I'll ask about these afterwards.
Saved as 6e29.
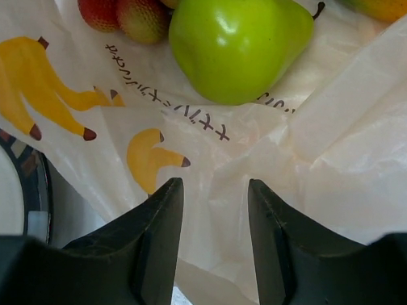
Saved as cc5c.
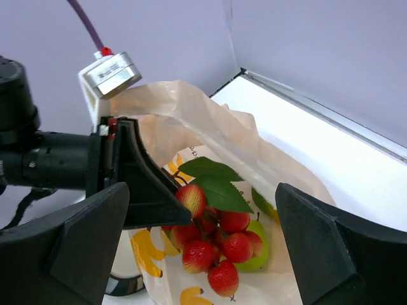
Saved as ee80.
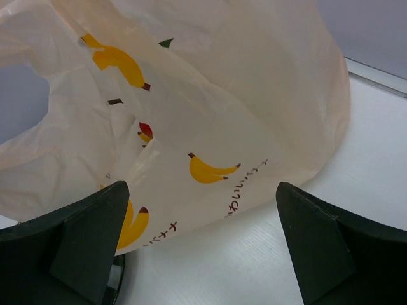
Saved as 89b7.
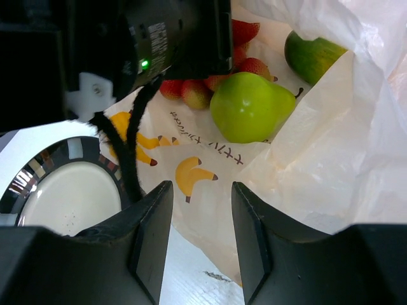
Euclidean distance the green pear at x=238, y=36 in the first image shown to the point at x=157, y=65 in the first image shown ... 8.7 cm
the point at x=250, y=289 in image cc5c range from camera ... 40.6 cm
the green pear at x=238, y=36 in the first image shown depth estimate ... 16.6 cm
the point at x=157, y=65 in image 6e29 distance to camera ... 23.5 cm
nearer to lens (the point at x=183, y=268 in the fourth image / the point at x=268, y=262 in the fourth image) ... the point at x=268, y=262 in the fourth image
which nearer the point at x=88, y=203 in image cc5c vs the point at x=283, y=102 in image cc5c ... the point at x=88, y=203 in image cc5c
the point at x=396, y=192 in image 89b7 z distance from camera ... 20.4 cm
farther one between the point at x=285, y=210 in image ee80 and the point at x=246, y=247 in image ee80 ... the point at x=246, y=247 in image ee80
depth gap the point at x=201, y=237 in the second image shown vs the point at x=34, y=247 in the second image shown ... 23.5 cm
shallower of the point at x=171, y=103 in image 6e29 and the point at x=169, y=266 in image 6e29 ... the point at x=169, y=266 in image 6e29
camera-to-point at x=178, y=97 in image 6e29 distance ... 22.6 cm
